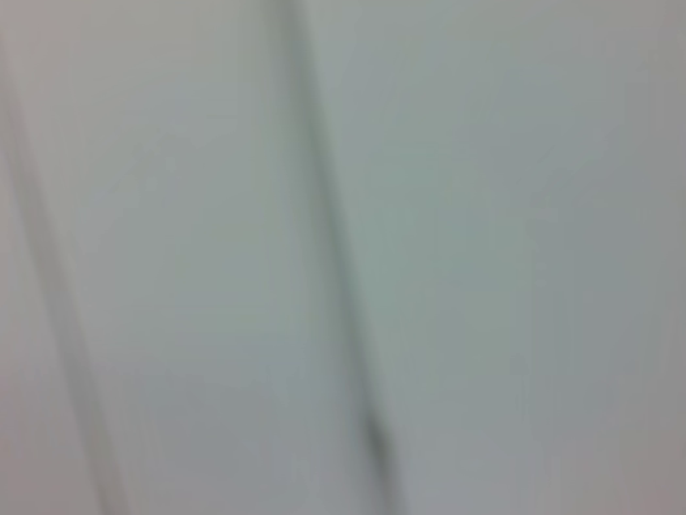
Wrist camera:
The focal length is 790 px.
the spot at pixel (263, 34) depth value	0.410 meters.
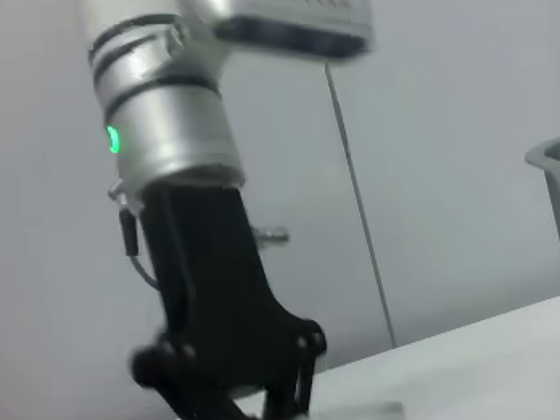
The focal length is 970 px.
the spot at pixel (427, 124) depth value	0.841 meters.
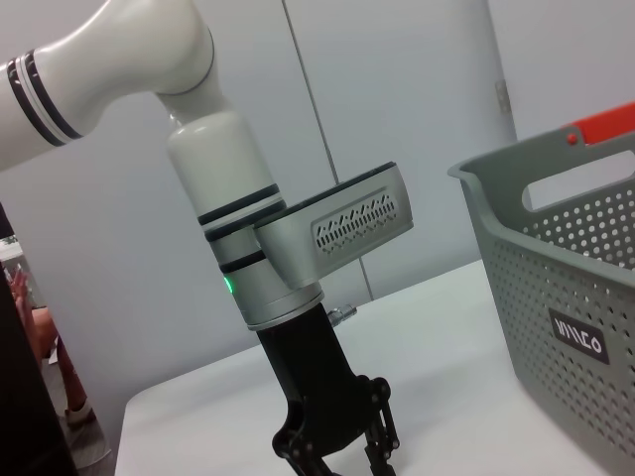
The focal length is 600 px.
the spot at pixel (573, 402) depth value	0.403 meters.
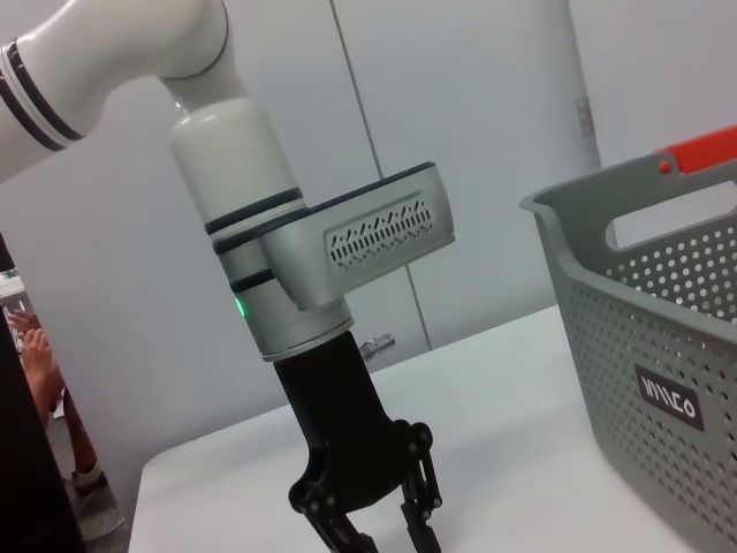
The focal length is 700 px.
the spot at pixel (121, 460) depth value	0.805 meters.
